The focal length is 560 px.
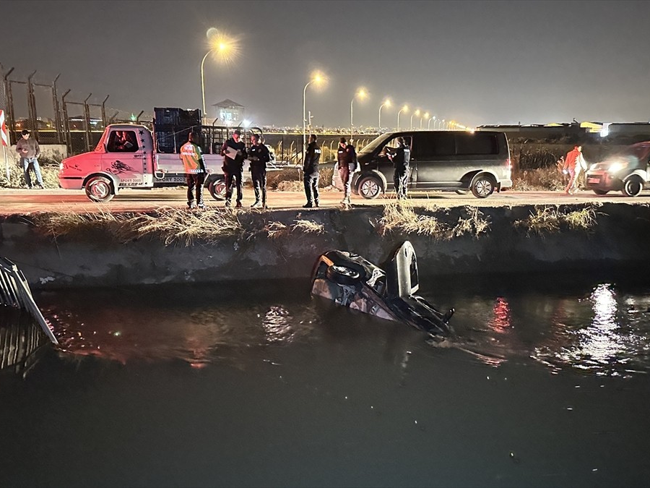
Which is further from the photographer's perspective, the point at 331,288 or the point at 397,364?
the point at 331,288

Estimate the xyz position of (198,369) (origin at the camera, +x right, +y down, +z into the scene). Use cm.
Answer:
(-169, 169, 770)

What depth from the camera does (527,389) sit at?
6.87m

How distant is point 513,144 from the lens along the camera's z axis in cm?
3076

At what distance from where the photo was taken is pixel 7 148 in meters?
19.2

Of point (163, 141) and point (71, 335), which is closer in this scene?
point (71, 335)

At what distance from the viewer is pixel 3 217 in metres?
11.3

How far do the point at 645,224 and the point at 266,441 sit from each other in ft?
37.5

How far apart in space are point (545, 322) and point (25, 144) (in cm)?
1482

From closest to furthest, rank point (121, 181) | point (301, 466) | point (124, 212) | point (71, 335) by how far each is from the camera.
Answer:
point (301, 466)
point (71, 335)
point (124, 212)
point (121, 181)

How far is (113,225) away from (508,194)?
11.7m

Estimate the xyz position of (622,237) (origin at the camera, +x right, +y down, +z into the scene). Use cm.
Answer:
(718, -16, 1301)

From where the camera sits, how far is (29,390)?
7.14 metres

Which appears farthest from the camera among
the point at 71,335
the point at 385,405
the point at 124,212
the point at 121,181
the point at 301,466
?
the point at 121,181

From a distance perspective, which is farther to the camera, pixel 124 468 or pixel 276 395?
pixel 276 395

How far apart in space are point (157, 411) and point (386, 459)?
2718 millimetres

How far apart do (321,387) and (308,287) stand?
4.27 m

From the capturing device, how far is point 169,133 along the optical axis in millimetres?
14634

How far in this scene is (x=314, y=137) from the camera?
1214cm

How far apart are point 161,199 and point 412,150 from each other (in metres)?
6.92

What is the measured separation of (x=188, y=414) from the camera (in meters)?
6.45

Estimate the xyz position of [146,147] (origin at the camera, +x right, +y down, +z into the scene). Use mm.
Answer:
(-4377, -2374, 14178)

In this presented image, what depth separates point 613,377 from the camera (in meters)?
7.17
